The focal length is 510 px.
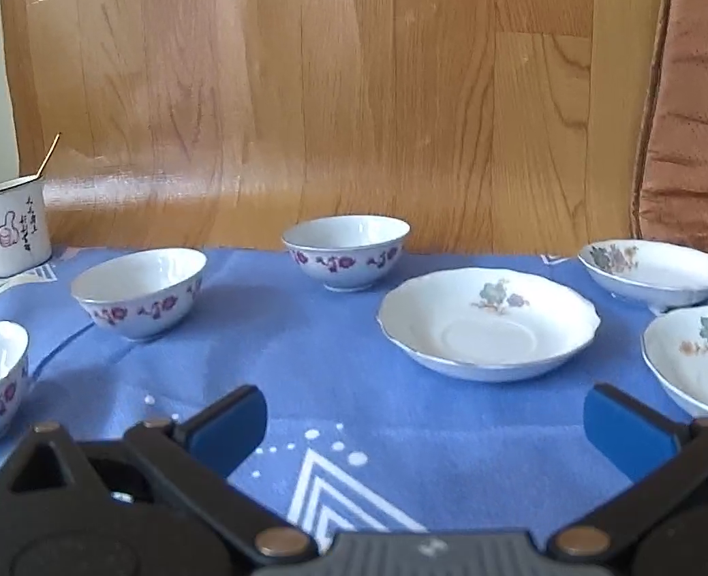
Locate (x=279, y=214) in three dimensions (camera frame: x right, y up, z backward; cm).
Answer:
(-7.0, 6.7, -46.7)

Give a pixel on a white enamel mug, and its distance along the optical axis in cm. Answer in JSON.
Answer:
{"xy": [7, 232], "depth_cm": 40.7}

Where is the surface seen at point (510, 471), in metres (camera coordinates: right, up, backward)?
(0.057, -0.069, -0.176)

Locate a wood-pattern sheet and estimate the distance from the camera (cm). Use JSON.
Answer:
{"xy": [317, 28], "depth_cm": 41.4}

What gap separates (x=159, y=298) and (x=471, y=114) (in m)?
0.30

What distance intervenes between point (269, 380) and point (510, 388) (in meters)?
0.12

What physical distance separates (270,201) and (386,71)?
0.16 meters

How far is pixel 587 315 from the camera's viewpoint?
0.24 m

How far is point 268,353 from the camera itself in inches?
10.60

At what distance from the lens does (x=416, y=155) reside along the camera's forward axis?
1.457 ft

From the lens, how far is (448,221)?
435mm

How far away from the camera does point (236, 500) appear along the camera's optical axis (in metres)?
0.07

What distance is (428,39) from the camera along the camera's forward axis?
0.40 m

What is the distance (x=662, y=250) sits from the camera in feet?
1.13

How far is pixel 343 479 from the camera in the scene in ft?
0.59

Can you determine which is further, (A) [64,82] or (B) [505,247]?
(A) [64,82]

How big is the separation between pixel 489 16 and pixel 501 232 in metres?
0.19

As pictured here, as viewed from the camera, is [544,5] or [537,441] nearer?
[537,441]
